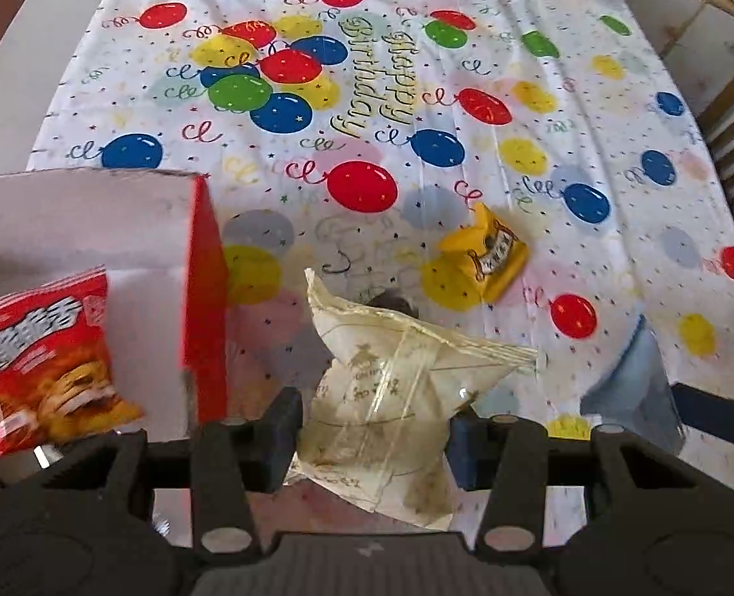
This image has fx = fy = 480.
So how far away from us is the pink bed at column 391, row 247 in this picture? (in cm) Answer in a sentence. I don't see the pink bed anywhere in the frame.
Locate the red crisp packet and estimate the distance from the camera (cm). column 46, row 356, 21.0 cm
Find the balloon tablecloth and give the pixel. column 438, row 112
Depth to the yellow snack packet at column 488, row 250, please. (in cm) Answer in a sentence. The estimated depth of the yellow snack packet at column 488, row 250 from the camera is 31.8 cm.
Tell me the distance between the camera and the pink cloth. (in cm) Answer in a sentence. I can't answer that: there isn't a pink cloth in the photo.
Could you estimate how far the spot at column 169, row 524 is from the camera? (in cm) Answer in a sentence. The depth of the spot at column 169, row 524 is 23.5 cm.
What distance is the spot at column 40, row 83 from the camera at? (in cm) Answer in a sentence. The spot at column 40, row 83 lies at roughly 33.1 cm from the camera.
